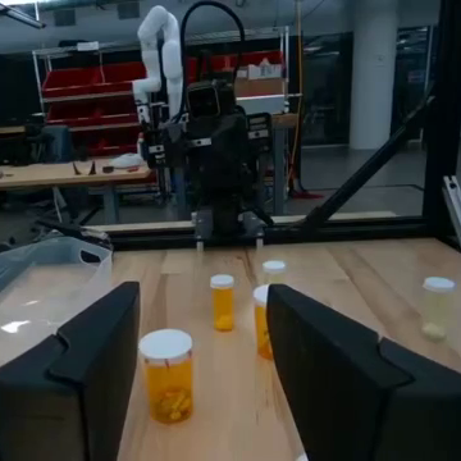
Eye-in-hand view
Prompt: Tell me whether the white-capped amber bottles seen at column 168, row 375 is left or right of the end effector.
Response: left

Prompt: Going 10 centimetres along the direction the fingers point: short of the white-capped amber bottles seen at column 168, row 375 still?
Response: yes

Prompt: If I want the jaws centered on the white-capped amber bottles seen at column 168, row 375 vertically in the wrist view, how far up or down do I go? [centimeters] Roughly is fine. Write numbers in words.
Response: seventeen centimetres down

